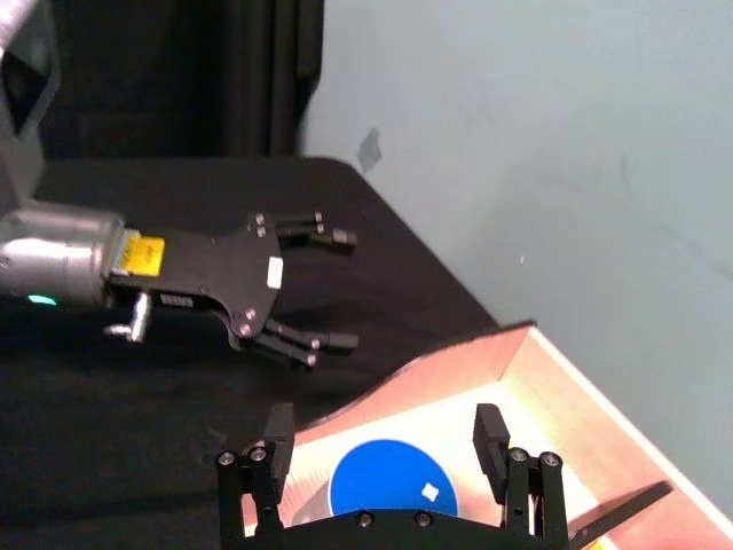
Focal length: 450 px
Find the distance between pixel (361, 329) and the camera.
(A) 28 centimetres (B) 46 centimetres
Answer: B
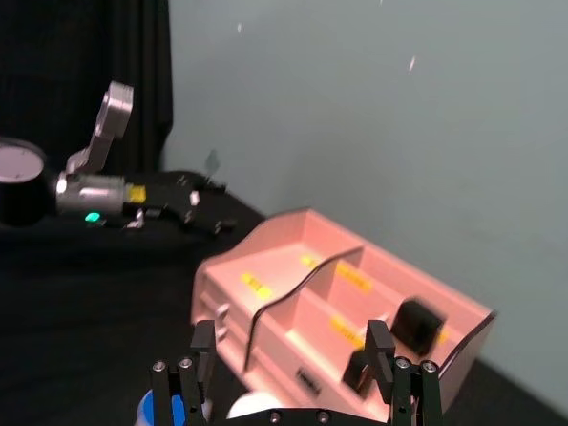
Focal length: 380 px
Find the distance between pixel (371, 142) and the camera.
(A) 128 centimetres (B) 260 centimetres (C) 63 centimetres (D) 531 centimetres
Answer: C
